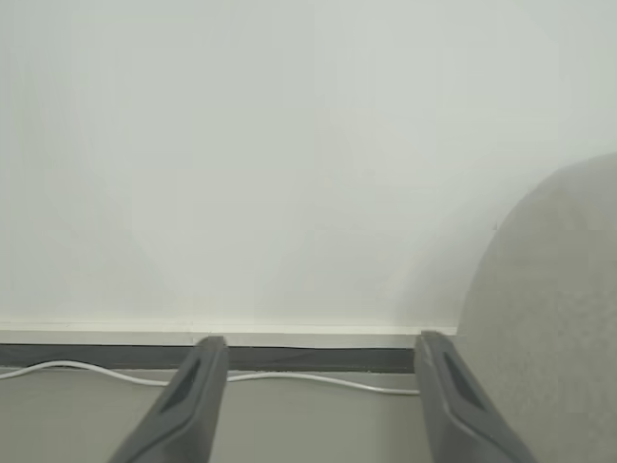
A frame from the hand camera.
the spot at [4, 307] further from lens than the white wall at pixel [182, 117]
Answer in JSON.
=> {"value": true}
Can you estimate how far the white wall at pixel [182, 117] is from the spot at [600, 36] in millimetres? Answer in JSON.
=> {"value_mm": 371}
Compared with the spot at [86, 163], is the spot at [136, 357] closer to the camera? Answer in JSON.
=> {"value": false}
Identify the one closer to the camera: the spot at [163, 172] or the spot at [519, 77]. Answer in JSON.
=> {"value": "spot at [519, 77]"}
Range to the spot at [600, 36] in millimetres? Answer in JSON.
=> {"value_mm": 404}
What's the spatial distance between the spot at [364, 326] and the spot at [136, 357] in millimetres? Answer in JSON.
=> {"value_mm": 318}
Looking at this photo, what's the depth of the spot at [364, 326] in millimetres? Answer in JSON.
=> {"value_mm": 585}
